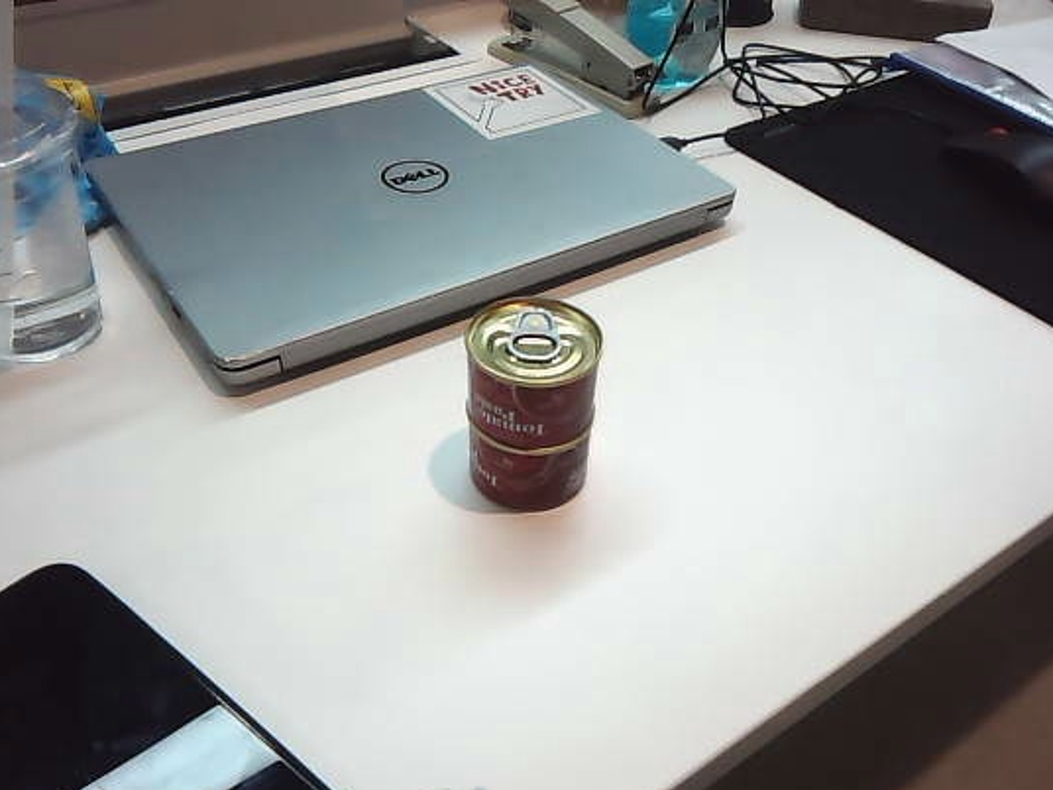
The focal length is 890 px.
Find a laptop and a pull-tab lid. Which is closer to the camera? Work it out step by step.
Laptop: pixel (303, 240), depth ≈ 48.3 cm
Pull-tab lid: pixel (535, 342), depth ≈ 35.0 cm
Comparison: 35.0 < 48.3
Closer to the camera: pull-tab lid
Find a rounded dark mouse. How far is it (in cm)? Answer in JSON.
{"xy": [1046, 171], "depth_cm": 56.2}
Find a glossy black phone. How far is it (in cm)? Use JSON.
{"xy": [107, 787], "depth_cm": 27.9}
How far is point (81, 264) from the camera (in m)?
0.424
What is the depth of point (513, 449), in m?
0.357
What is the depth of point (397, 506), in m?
0.380
